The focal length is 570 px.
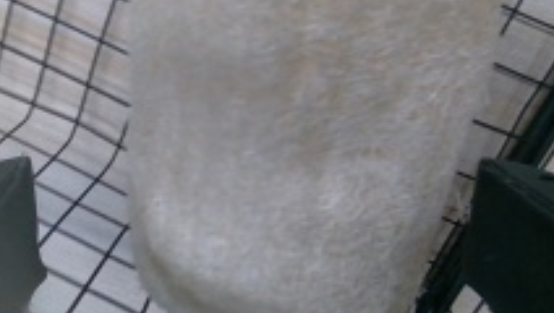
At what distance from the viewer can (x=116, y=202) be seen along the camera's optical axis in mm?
156

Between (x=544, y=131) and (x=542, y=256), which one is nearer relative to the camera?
(x=542, y=256)

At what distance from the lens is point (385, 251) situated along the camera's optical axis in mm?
96

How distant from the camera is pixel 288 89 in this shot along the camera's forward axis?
83 mm

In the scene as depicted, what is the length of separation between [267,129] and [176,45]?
1.9cm

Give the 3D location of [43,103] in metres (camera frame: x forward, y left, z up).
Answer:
(0.152, 0.065, 0.015)

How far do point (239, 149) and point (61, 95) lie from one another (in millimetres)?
85

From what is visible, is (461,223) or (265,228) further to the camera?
(461,223)

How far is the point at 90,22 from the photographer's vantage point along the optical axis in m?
0.144

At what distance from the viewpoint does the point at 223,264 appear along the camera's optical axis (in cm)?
9.6

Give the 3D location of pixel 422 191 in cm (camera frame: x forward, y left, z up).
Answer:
(9.6, -2.3, -0.6)

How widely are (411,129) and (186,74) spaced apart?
3.5 cm

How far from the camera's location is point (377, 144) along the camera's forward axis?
0.294ft

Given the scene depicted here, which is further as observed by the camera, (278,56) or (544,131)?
(544,131)

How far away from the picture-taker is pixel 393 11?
0.261 ft

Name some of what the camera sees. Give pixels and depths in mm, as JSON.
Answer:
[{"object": "white fluffy cloth", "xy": [314, 116], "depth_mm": 85}]

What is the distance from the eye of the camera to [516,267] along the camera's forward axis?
8.8cm

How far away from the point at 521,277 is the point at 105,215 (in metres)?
0.104
